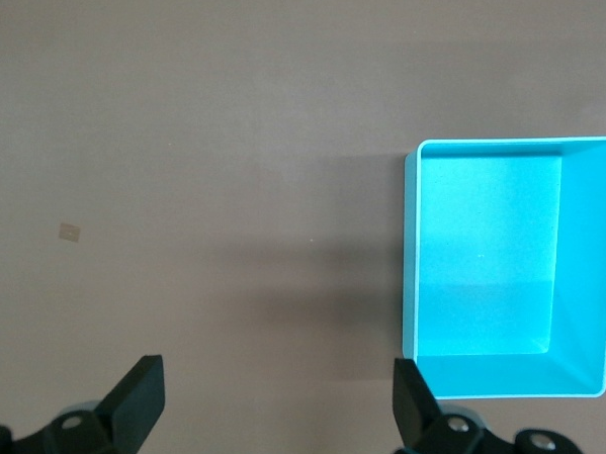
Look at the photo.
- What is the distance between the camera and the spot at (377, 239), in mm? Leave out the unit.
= 568
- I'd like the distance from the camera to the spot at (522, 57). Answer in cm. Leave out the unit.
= 53.2
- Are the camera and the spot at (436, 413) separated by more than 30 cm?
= no
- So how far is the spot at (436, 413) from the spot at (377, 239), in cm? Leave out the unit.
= 46.0
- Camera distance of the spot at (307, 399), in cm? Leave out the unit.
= 60.1
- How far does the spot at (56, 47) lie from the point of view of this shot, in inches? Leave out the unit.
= 21.6
